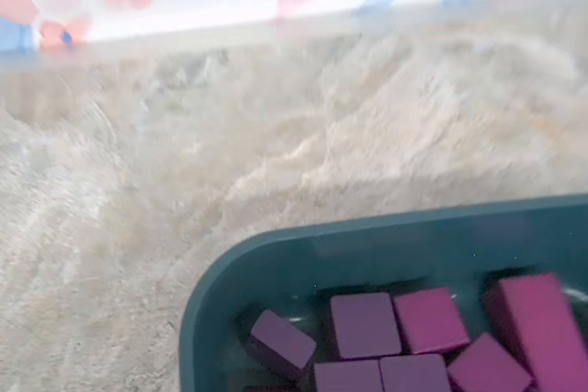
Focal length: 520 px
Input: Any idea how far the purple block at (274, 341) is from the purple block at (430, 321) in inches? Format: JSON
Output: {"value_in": 3.0}
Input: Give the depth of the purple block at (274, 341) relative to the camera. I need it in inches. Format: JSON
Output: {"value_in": 9.4}
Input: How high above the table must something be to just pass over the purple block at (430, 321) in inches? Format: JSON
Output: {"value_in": 1.3}
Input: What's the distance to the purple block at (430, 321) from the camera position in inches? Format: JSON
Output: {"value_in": 9.7}
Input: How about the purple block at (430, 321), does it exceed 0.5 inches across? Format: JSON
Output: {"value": true}
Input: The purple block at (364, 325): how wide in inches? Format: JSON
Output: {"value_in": 1.2}
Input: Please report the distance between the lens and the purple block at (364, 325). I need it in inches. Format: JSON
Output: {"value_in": 9.5}
